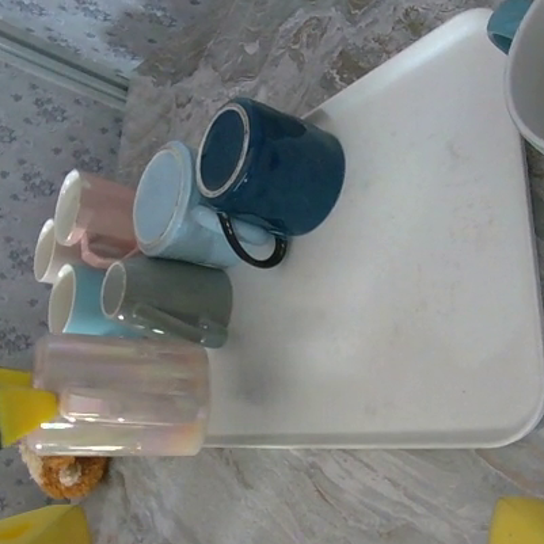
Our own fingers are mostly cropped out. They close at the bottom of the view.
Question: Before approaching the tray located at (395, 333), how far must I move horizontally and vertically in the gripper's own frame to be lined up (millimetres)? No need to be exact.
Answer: Right 74 millimetres / down 82 millimetres

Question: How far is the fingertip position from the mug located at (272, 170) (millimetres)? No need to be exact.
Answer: About 318 millimetres

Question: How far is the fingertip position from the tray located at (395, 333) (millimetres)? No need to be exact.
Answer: About 271 millimetres

